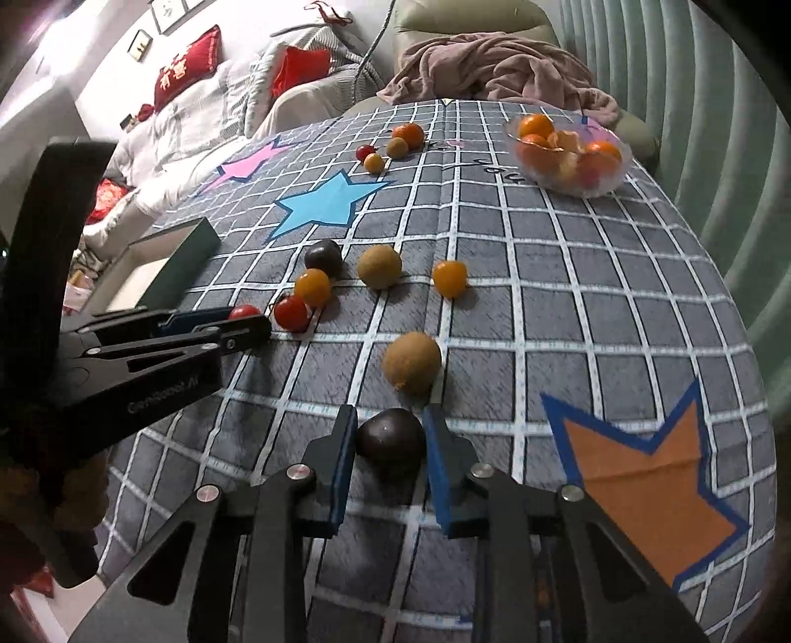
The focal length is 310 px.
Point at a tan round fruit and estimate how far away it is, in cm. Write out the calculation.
Pixel: (413, 358)
Edges: (397, 390), (425, 334)
Span in pixels = sqrt((425 - 397)**2 + (390 - 334)**2) = 63 px
Actual span ~ 2.6 cm
Depth = focal length * actual span / span in pixels = 310 * 2.6 / 63 = 12.8 cm
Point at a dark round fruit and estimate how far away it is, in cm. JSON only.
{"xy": [322, 255], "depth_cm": 18.5}
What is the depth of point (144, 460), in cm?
14.3
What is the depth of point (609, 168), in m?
0.170
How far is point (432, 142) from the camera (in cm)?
31.5
